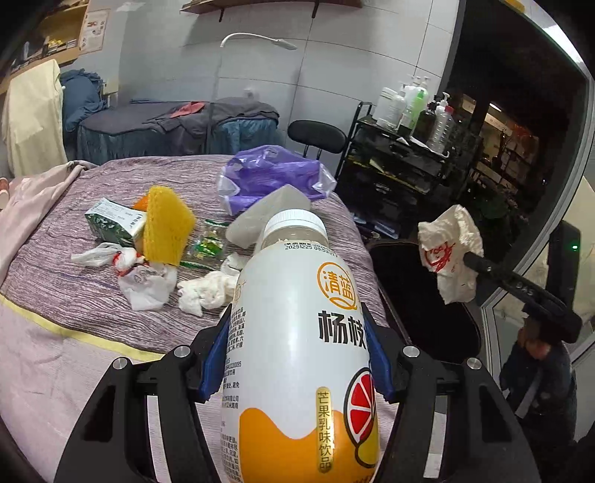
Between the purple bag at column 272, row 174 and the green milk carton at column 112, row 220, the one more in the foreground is the green milk carton.
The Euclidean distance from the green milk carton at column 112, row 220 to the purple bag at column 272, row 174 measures 23 cm.
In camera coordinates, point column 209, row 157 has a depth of 44 cm.
